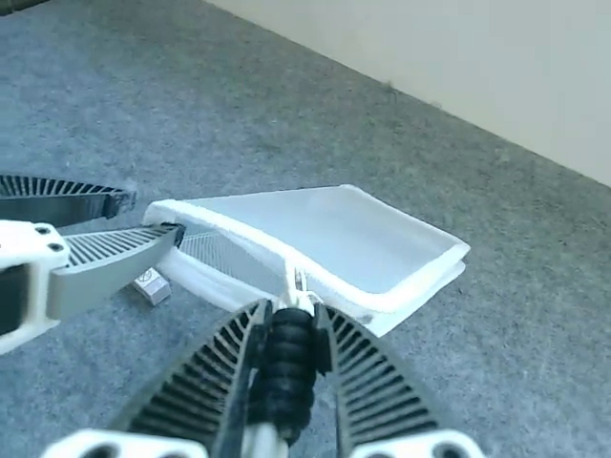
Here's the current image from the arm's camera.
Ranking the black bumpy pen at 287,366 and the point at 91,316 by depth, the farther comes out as the point at 91,316.
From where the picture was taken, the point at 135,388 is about 276 millimeters away.
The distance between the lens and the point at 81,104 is 457 millimeters.
